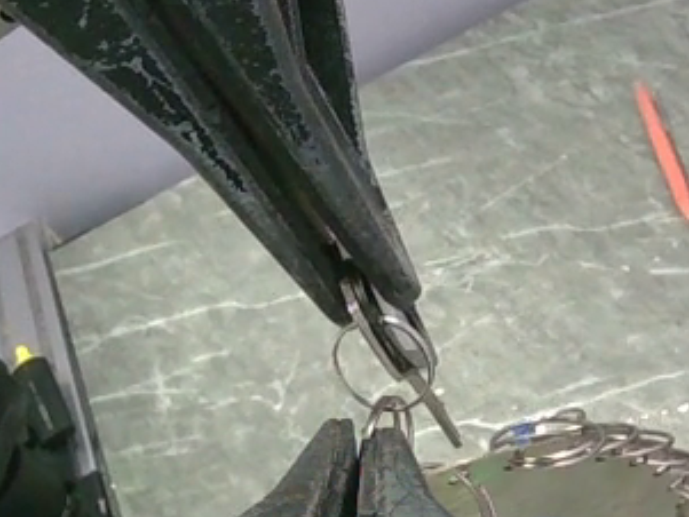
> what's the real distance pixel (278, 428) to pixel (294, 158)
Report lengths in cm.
45 cm
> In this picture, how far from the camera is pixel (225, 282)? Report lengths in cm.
67 cm
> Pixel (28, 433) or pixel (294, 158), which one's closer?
pixel (294, 158)
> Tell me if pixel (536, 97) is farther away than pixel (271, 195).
yep
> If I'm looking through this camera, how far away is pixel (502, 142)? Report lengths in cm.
67 cm
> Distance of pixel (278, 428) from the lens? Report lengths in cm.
57 cm
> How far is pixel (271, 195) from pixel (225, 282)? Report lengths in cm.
53 cm
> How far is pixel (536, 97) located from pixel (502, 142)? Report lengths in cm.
5 cm
